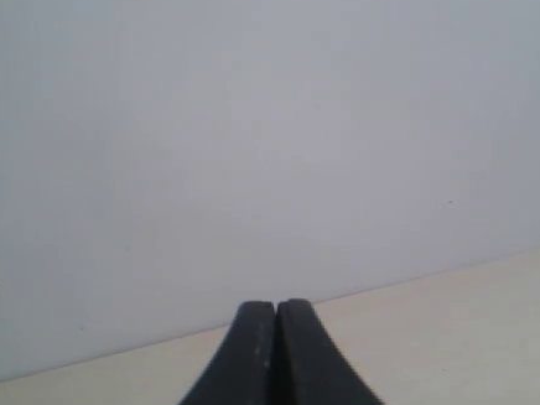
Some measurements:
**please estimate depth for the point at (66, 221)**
0.60 m.

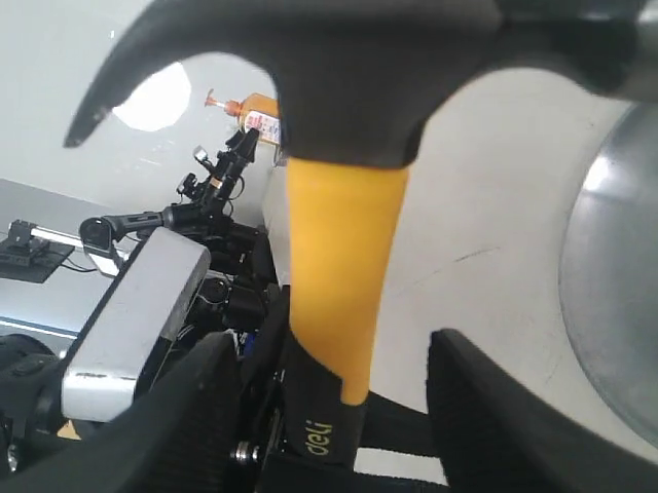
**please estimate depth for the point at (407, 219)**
0.58 m.

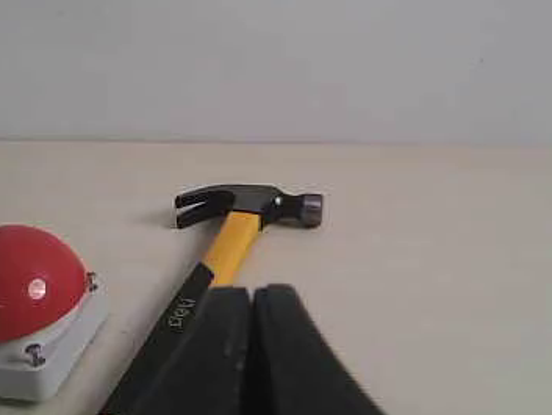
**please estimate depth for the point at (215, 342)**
0.10 m.

